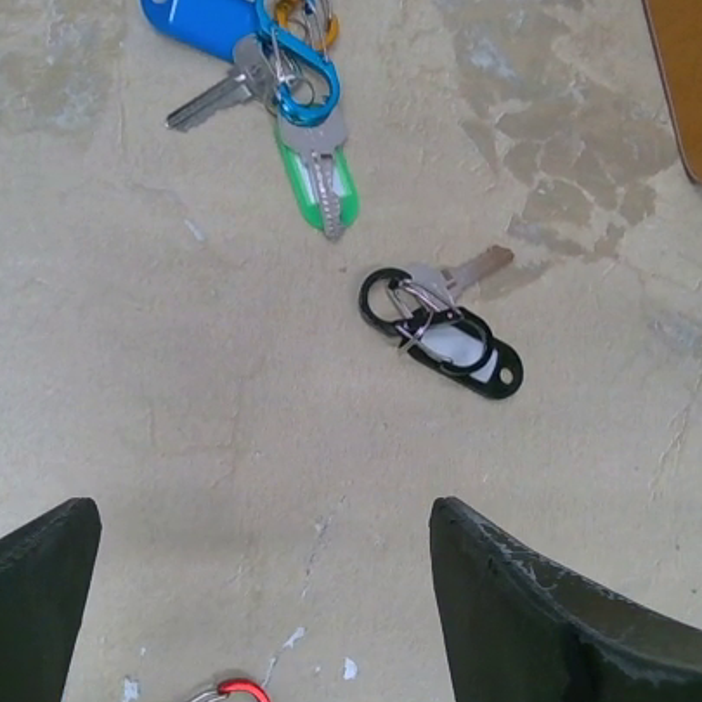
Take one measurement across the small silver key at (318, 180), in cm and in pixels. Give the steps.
Real size ≈ 4.0 cm
Edge pixels: (312, 127), (325, 235)
Apparent size = √((325 - 312)² + (235 - 127)²) = 109 px
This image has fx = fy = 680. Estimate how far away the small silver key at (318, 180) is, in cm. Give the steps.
Distance = focal length × real size / apparent size = 680 × 4.0 / 109 = 25.0 cm
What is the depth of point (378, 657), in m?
0.23
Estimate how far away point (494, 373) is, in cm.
24.6
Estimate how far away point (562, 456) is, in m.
0.25
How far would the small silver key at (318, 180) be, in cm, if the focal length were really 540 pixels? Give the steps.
Distance = focal length × real size / apparent size = 540 × 4.0 / 109 = 19.8 cm
